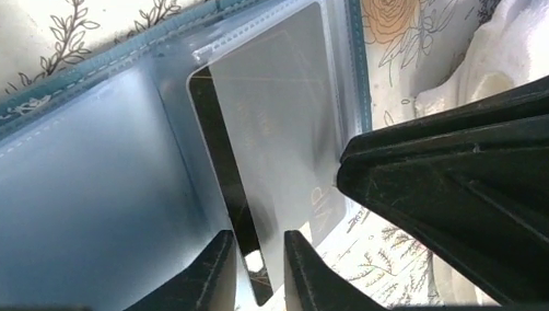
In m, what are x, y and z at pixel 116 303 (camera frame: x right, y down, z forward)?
(-0.044, 0.041, 0.128)

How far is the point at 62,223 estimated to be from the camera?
0.112 meters

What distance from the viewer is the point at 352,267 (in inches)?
8.97

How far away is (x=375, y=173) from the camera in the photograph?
0.147 meters

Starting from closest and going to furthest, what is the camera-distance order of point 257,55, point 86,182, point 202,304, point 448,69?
point 202,304, point 86,182, point 257,55, point 448,69

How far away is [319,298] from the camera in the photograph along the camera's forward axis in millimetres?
87

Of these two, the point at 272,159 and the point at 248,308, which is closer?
the point at 272,159

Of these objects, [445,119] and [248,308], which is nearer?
[445,119]

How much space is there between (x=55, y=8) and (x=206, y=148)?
51 millimetres

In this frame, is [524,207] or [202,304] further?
[524,207]

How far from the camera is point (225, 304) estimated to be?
0.104 metres

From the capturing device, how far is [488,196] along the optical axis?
13.5cm

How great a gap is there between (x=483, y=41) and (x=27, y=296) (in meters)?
0.192

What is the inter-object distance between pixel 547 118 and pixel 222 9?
0.094 metres

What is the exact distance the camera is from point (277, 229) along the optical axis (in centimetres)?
16.4

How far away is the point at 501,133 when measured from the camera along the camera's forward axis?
5.13 inches

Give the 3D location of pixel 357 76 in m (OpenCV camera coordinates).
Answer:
(0.032, -0.030, 0.182)

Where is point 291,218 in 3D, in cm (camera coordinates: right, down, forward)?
(0.6, 2.3, 17.0)

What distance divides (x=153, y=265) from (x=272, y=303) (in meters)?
0.071

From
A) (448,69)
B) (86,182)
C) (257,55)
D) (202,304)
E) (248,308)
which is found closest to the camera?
(202,304)

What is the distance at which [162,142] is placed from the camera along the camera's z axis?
12.9 centimetres

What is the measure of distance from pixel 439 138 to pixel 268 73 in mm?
55

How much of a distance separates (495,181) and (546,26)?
4.97 inches
